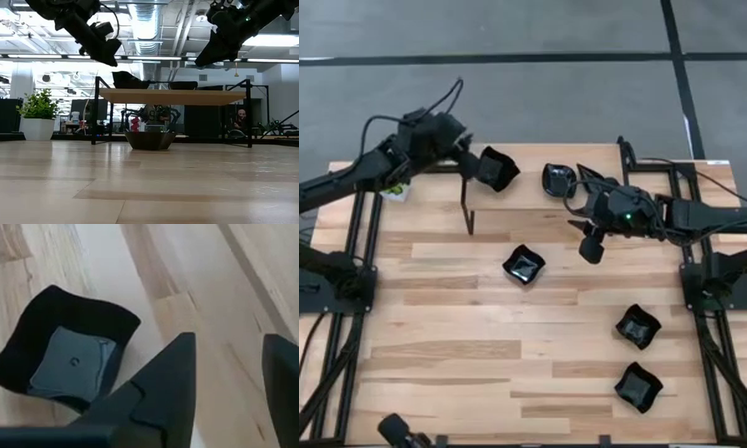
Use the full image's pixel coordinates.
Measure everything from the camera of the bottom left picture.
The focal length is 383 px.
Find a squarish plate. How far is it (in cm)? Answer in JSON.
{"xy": [65, 351], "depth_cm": 31.2}
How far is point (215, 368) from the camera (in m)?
0.316
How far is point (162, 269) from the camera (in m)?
0.372
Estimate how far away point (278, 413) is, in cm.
9.2
